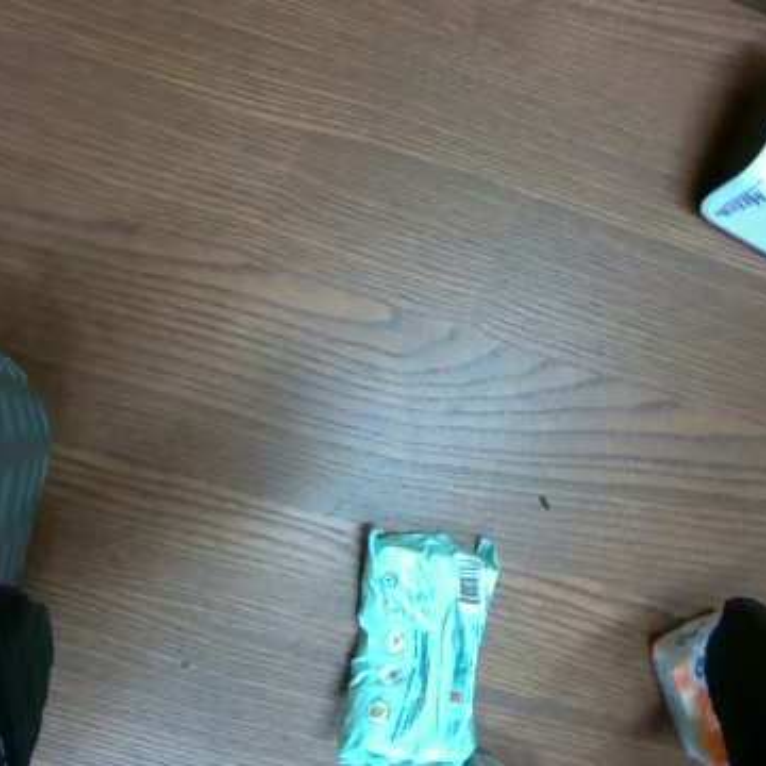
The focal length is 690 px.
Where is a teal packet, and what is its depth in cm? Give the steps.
Location: (426, 577)
Endpoints: (357, 644), (477, 659)
Apparent size = √((477 - 357)² + (659 - 644)²) = 121 px
Real size ≈ 6.5 cm
Depth = focal length · real size / apparent size = 690 · 6.5 / 121 = 37.1 cm
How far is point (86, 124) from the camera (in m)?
0.375
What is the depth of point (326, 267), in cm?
39.2
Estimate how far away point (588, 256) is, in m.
0.416
